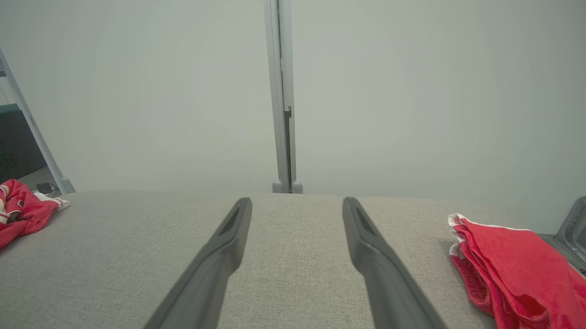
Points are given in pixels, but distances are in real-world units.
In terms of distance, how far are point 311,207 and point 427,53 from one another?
1.747ft

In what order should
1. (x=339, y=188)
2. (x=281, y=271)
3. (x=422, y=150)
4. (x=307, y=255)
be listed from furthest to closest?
(x=339, y=188) → (x=422, y=150) → (x=307, y=255) → (x=281, y=271)

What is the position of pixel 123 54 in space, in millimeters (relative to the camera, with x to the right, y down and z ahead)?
(-539, -414, 703)

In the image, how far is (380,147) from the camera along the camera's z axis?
72.6cm

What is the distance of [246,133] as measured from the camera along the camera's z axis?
0.77m

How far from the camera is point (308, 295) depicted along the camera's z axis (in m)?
0.26

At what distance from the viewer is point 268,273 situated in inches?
11.47

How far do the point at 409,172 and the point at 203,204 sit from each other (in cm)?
64.6

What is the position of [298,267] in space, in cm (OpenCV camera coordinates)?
(0.8, 11.2, 30.0)

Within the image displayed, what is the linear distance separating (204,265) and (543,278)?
0.35 meters

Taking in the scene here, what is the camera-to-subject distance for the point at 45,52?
72.6 cm

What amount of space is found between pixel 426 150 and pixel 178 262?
2.408 feet

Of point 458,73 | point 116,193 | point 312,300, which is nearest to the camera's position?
point 312,300

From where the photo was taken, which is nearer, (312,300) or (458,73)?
(312,300)

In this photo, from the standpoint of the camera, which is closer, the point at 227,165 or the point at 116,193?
the point at 116,193

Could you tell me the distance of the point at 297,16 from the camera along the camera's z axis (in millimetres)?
600

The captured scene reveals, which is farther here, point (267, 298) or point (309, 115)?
point (309, 115)

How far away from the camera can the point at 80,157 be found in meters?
0.91

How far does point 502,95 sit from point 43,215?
3.683ft

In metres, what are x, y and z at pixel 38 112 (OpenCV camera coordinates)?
(-0.997, -0.278, 0.839)

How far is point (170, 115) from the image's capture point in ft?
2.55

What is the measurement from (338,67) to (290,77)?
0.458ft

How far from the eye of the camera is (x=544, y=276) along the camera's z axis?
0.752 ft
